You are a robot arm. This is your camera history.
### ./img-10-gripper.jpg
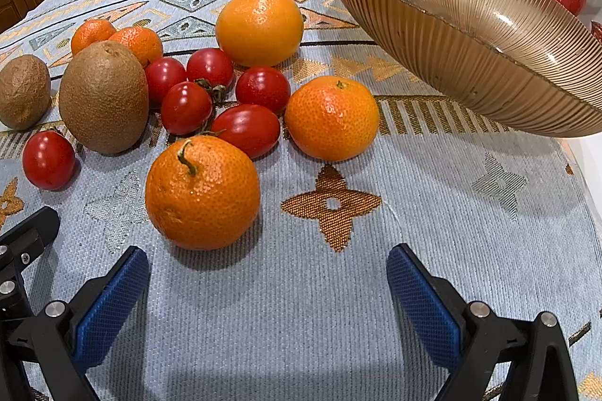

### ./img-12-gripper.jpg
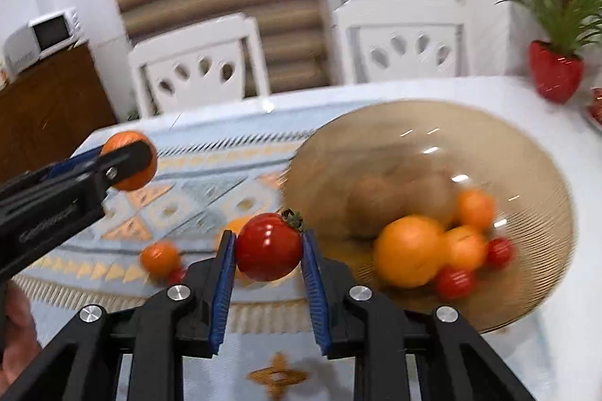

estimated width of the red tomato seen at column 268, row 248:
1.0 inches
